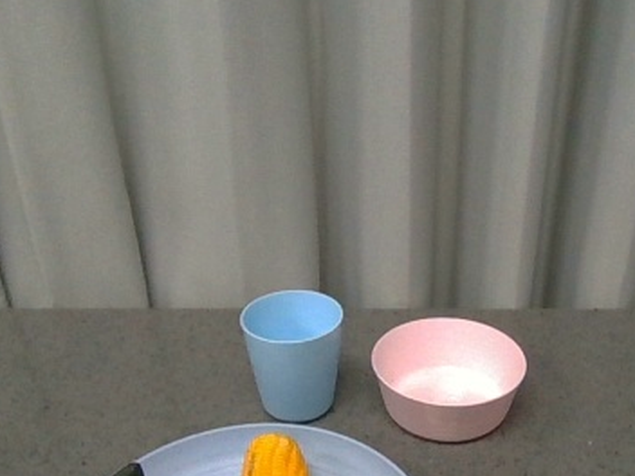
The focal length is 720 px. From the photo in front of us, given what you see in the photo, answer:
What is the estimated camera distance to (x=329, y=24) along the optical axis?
0.64 metres

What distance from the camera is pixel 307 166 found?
2.218ft

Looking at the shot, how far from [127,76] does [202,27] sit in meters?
0.09

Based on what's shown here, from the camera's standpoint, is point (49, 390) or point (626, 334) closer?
point (49, 390)

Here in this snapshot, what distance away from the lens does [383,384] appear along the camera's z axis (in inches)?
20.97

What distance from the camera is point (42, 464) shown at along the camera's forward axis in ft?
1.72

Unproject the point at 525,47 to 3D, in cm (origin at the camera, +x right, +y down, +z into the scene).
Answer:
(17.6, -16.0, 61.5)

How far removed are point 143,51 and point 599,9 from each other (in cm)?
38.9

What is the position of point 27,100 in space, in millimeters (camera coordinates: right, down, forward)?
(-241, -114, 636)

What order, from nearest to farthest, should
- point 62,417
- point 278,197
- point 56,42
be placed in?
point 62,417, point 56,42, point 278,197

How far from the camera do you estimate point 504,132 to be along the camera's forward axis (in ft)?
2.13

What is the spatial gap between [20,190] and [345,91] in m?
0.31

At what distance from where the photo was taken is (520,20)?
610 mm

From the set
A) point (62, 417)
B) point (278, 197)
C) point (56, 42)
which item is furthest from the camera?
point (278, 197)

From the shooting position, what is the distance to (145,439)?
1.786 ft

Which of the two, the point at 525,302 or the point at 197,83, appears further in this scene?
the point at 525,302

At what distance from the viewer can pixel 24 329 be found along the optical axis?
27.90 inches

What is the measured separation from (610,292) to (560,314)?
5.5 centimetres

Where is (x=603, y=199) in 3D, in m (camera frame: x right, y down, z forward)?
(0.269, -0.037, 0.664)

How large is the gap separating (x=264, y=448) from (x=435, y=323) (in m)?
0.21

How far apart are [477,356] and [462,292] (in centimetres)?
15.4

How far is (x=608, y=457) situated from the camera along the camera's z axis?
0.49 metres

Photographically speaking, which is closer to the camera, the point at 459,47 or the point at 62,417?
the point at 62,417
